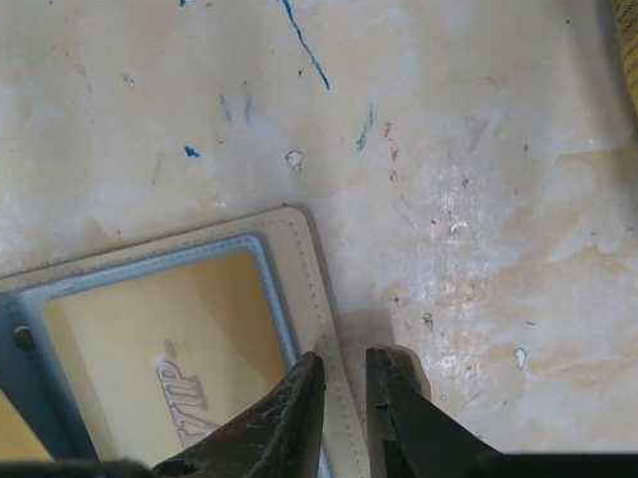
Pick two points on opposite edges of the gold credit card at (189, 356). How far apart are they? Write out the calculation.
True span ≈ 5.7 cm
Edges: (71, 391), (276, 332)
Apparent span = √((276 − 71)² + (391 − 332)²) = 213 px
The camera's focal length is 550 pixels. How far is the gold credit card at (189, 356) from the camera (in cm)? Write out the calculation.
Distance = focal length × true span / apparent span = 550 × 5.7 / 213 = 14.7 cm
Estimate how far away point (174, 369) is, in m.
0.147
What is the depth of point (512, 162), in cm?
14.6
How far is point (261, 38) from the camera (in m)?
0.133
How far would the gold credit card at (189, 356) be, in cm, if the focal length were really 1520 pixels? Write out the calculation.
Distance = focal length × true span / apparent span = 1520 × 5.7 / 213 = 40.7 cm
